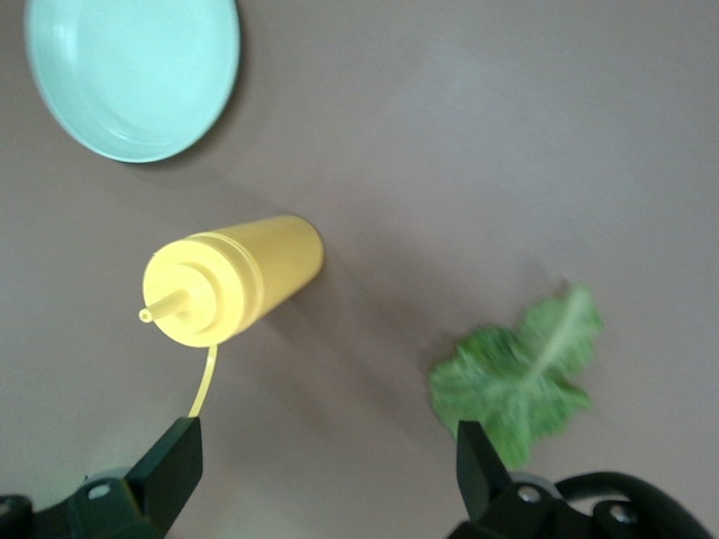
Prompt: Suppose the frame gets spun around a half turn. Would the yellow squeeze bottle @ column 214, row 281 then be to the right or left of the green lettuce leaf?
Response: Right.

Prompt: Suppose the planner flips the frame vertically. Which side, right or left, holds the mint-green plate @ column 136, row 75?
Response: Left.

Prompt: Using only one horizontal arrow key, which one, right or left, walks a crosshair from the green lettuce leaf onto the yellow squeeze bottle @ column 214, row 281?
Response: Left.

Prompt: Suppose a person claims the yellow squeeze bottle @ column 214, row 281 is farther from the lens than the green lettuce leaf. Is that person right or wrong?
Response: Wrong.

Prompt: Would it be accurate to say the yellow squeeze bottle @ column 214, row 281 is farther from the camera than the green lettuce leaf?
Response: No.

